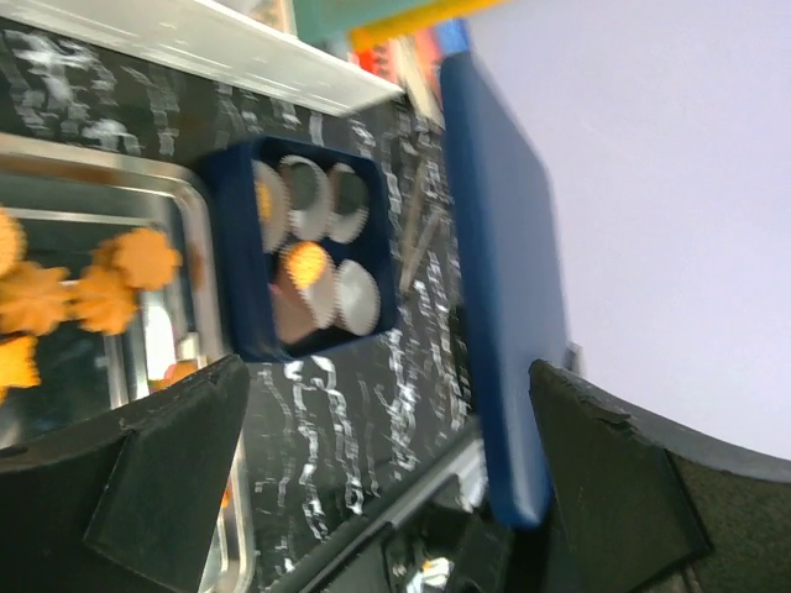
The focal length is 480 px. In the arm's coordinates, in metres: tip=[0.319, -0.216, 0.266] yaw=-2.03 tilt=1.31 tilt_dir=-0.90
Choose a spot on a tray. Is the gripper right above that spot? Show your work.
Tray: pixel (72, 197)
Going straight down, the gripper lands at: (34, 375)
Offset right in the image ≈ 0.005 m
Offset up in the image ≈ 0.115 m
Image right, in the arm's axes = (cos(yaw), sin(yaw)) = (cos(-2.03), sin(-2.03)) = (-0.443, -0.896)
Image up, in the arm's axes = (-sin(yaw), cos(yaw)) = (0.896, -0.443)
Move = offset right × image right + offset up × image up = 0.005 × (-0.443, -0.896) + 0.115 × (0.896, -0.443) = (0.101, -0.055) m
Target = tip + move = (0.319, -0.216) + (0.101, -0.055) = (0.420, -0.271) m
Distance to move = √(0.101² + (-0.055)²) = 0.115 m
Lined up (within 0.02 m)? 0.115 ≥ 0.02, so no
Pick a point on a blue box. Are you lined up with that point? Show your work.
Blue box: pixel (226, 172)
Going straight down, the gripper lands at: (34, 375)
Offset right in the image ≈ 0.096 m
Offset up in the image ≈ 0.162 m
Image right, in the arm's axes = (cos(yaw), sin(yaw)) = (cos(-2.03), sin(-2.03)) = (-0.443, -0.896)
Image up, in the arm's axes = (-sin(yaw), cos(yaw)) = (0.896, -0.443)
Move = offset right × image right + offset up × image up = 0.096 × (-0.443, -0.896) + 0.162 × (0.896, -0.443) = (0.103, -0.158) m
Target = tip + move = (0.319, -0.216) + (0.103, -0.158) = (0.422, -0.374) m
Distance to move = √(0.103² + (-0.158)²) = 0.189 m
Lined up (within 0.02 m)? 0.189 ≥ 0.02, so no
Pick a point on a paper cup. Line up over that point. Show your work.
Paper cup: pixel (305, 182)
Going straight down, the gripper lands at: (34, 375)
Offset right in the image ≈ 0.189 m
Offset up in the image ≈ 0.191 m
Image right, in the arm's axes = (cos(yaw), sin(yaw)) = (cos(-2.03), sin(-2.03)) = (-0.443, -0.896)
Image up, in the arm's axes = (-sin(yaw), cos(yaw)) = (0.896, -0.443)
Move = offset right × image right + offset up × image up = 0.189 × (-0.443, -0.896) + 0.191 × (0.896, -0.443) = (0.087, -0.254) m
Target = tip + move = (0.319, -0.216) + (0.087, -0.254) = (0.406, -0.470) m
Distance to move = √(0.087² + (-0.254)²) = 0.268 m
Lined up before moving (within 0.02 m)? 0.268 ≥ 0.02, so no
